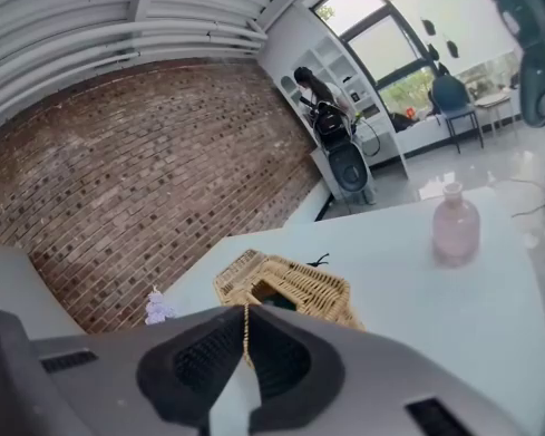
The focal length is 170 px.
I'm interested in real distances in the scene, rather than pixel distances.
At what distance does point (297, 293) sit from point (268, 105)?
2480mm

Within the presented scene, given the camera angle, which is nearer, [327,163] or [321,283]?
[321,283]

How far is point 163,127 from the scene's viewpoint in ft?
3.62

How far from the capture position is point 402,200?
62.84 inches

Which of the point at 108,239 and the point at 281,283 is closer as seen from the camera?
the point at 281,283

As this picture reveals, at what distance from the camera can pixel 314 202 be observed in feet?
7.34

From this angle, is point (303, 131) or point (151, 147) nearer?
point (151, 147)

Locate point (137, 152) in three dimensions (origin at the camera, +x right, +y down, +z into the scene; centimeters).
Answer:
(-96.9, -49.2, 95.1)

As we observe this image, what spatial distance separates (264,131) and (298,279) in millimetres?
2016

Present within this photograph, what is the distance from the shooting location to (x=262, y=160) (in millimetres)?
1765

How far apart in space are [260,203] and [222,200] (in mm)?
403

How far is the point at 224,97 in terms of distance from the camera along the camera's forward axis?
159.4 centimetres

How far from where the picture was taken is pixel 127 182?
886 mm

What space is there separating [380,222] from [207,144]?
4.761 feet

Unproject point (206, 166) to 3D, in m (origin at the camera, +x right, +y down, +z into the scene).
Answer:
(-0.548, -0.439, 1.320)

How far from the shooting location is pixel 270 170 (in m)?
1.81

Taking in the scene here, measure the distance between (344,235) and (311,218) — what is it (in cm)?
174.0

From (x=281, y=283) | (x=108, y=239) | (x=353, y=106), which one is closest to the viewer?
(x=281, y=283)

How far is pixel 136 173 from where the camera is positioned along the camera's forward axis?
933 millimetres

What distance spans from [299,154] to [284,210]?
3.036 ft

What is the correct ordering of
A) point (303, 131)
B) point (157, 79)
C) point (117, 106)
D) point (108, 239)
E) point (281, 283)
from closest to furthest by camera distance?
point (281, 283)
point (108, 239)
point (117, 106)
point (157, 79)
point (303, 131)

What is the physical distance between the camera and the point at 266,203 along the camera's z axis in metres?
1.69

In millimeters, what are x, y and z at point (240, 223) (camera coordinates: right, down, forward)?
(-279, 49, 1440)
